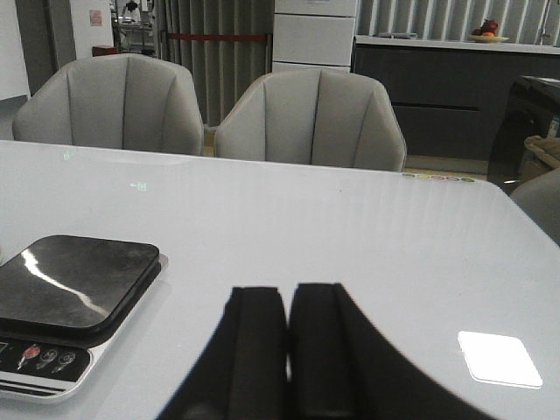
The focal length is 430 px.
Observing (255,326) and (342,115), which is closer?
(255,326)

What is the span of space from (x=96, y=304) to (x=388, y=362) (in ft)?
1.12

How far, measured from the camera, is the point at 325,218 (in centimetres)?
64.5

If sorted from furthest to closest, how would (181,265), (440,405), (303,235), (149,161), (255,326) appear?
1. (149,161)
2. (303,235)
3. (181,265)
4. (255,326)
5. (440,405)

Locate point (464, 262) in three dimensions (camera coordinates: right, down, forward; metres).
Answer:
(0.233, 0.079, 0.541)

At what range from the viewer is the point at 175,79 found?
1.16 metres

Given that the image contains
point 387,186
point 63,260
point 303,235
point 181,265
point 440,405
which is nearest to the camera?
point 440,405

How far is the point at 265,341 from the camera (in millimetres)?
95

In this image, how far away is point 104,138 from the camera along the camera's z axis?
1.21 meters

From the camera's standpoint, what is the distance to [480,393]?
0.35 m

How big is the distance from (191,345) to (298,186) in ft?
1.41

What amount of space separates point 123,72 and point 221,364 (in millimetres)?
1254

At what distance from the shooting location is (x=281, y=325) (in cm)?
10.4

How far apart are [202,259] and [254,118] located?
0.68 metres

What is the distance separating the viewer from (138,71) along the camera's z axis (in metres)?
1.19

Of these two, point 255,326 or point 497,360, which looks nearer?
point 255,326

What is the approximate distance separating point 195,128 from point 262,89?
8.25 inches

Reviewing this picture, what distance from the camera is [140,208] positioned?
0.65 metres

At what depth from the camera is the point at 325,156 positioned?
1.15 m

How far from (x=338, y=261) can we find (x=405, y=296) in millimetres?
93

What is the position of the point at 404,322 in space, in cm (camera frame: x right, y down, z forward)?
(12.5, 12.1, 42.7)

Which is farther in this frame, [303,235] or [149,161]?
[149,161]

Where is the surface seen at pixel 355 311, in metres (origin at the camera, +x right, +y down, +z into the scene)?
(0.019, 0.027, 0.105)
